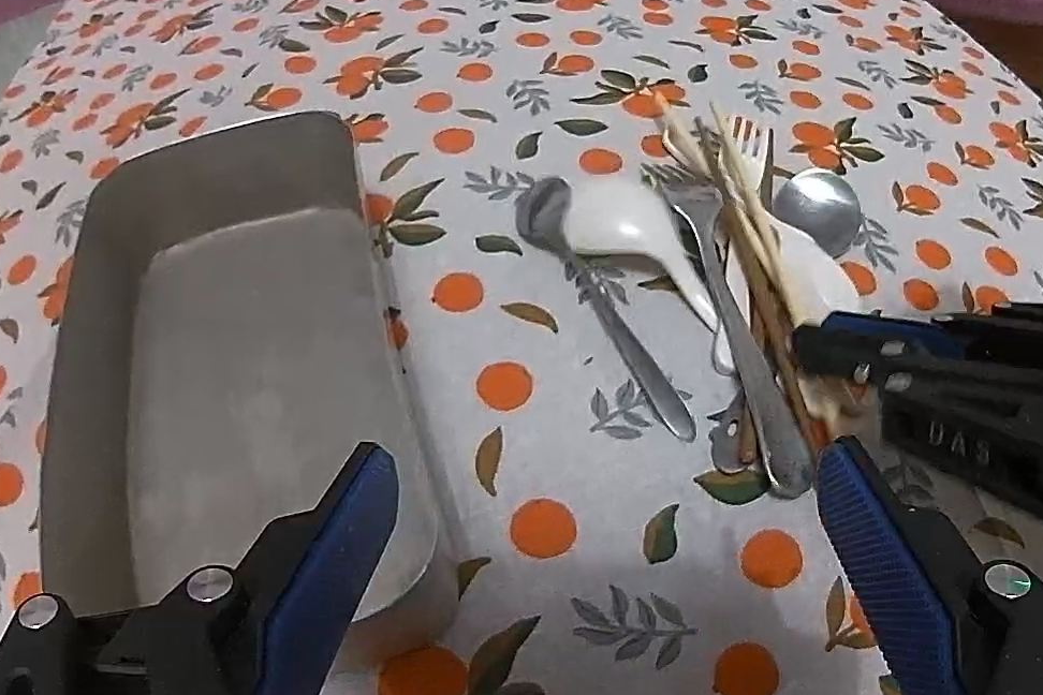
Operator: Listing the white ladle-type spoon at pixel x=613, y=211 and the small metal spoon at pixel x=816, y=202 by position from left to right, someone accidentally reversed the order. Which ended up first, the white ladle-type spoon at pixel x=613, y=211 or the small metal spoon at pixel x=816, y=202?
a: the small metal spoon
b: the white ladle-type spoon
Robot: a
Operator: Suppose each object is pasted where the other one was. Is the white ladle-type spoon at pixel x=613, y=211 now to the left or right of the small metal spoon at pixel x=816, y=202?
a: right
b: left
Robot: a
